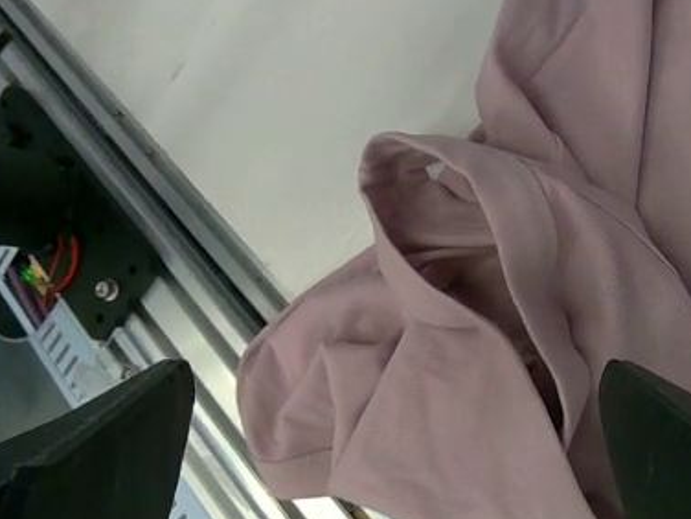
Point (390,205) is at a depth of 33.4 cm.
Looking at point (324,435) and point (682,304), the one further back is point (324,435).
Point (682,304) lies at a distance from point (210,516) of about 28.1 cm.
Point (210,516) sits 40.8 cm from the camera.
